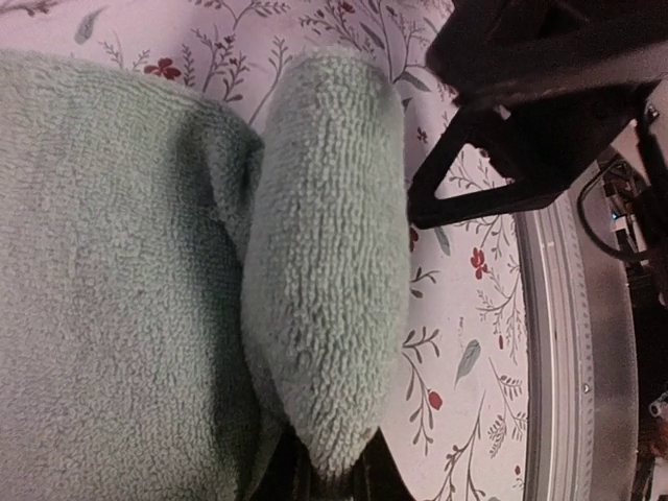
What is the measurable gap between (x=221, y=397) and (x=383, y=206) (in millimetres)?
67

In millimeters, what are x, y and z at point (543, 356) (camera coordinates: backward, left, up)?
(-224, -158, -83)

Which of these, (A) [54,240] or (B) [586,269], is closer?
(A) [54,240]

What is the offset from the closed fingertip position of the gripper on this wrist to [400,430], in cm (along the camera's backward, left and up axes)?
(-3.5, -2.8, -2.3)

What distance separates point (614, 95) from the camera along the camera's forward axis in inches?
3.81

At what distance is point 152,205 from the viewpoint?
0.09 meters

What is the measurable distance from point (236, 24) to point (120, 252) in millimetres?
117

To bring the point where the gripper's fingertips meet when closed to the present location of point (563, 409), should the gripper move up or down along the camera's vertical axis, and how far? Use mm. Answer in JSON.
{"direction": "down", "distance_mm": 82}

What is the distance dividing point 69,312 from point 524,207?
0.17 meters

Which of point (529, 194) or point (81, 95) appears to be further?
point (529, 194)

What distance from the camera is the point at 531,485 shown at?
186mm

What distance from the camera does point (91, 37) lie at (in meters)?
0.10

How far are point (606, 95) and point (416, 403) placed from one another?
146 millimetres

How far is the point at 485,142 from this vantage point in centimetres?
15.6

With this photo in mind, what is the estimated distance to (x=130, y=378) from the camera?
0.08 m

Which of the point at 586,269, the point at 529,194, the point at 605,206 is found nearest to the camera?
the point at 529,194

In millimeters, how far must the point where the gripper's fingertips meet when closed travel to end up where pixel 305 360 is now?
38

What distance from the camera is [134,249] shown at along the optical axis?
8.5cm

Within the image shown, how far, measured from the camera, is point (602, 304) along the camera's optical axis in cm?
36.6

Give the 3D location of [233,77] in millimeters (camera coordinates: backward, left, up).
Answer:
(-129, 39, 67)

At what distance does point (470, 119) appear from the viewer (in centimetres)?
15.5

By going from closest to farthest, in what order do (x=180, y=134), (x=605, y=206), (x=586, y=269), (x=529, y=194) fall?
(x=180, y=134), (x=529, y=194), (x=586, y=269), (x=605, y=206)

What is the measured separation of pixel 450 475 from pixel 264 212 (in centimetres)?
15.1

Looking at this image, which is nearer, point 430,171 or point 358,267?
point 358,267

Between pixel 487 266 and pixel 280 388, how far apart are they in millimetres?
166

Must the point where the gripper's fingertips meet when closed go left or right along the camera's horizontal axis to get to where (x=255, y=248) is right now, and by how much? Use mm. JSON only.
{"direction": "left", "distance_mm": 17}

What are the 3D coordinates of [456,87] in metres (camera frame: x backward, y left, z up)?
(-0.064, -0.025, 0.032)
